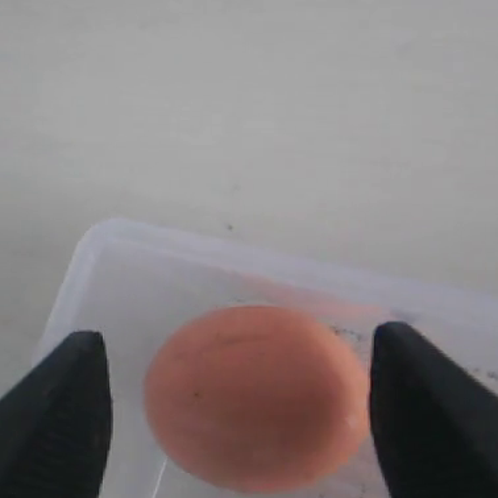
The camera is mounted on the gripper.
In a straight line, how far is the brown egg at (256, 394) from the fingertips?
That's about 2.4 centimeters.

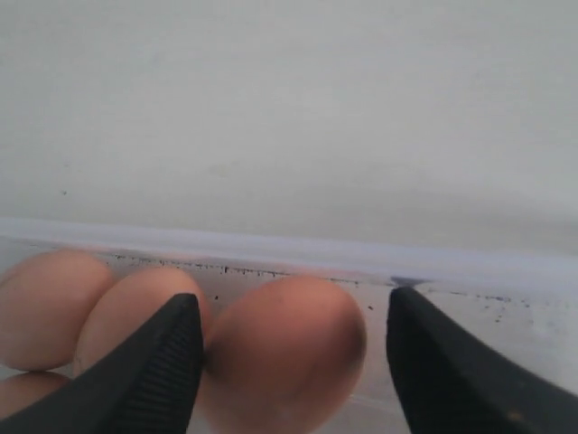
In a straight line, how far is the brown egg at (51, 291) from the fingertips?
That's about 9.0 centimeters.

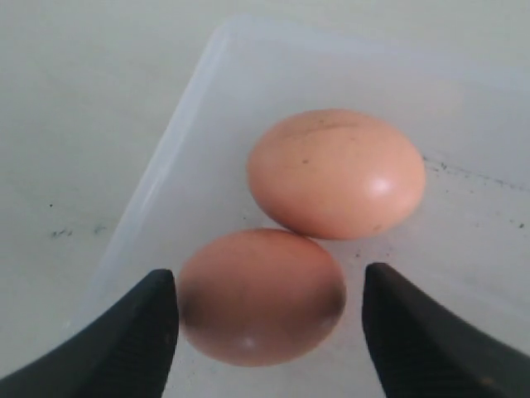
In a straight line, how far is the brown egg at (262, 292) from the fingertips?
That's about 0.5 centimeters.

